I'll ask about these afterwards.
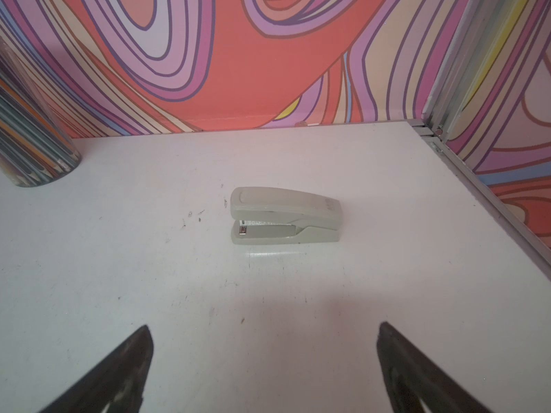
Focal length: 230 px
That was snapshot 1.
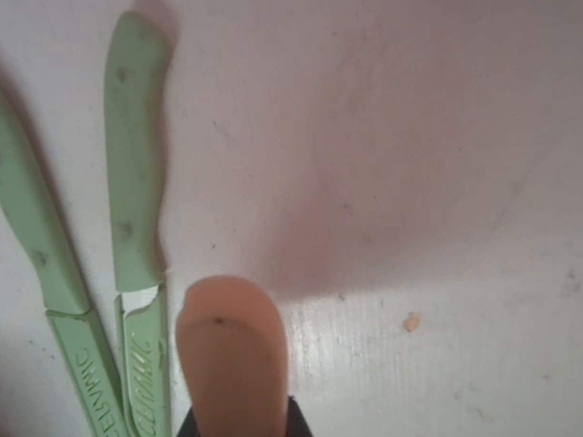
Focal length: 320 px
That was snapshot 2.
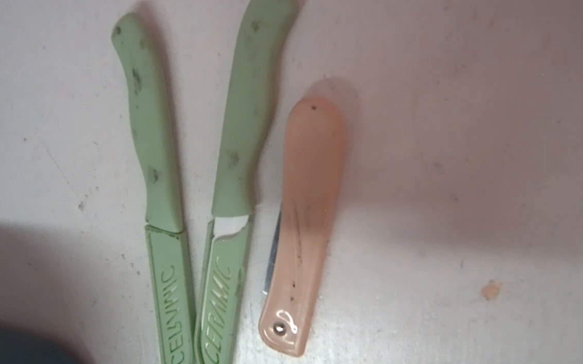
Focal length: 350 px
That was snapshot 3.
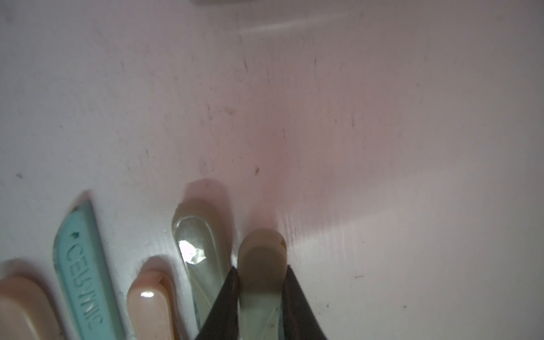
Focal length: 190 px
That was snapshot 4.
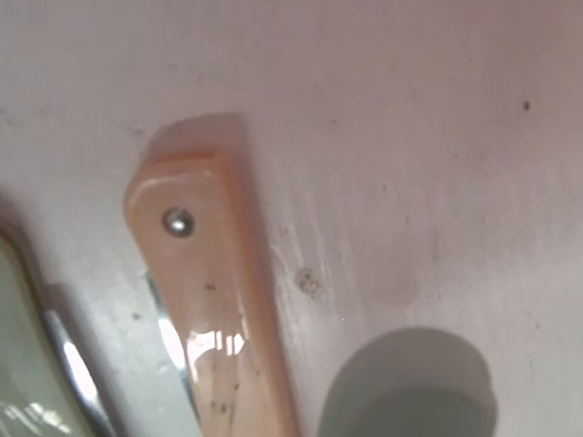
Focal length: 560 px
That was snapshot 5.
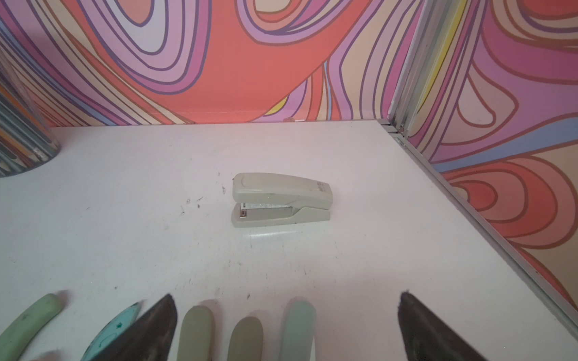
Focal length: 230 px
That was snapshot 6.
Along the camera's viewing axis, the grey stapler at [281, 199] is 24.0 centimetres out.
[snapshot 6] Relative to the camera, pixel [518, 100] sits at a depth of 25.0 centimetres.
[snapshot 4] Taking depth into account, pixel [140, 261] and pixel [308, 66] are 12.9 centimetres apart.
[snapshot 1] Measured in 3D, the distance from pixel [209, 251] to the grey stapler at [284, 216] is 8.0 centimetres.
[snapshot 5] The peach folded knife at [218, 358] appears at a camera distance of 12.4 centimetres.
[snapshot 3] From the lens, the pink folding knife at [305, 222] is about 14.0 centimetres away.
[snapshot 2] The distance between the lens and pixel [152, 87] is 10.4 centimetres.
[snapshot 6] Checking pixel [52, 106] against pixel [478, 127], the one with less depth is pixel [478, 127].
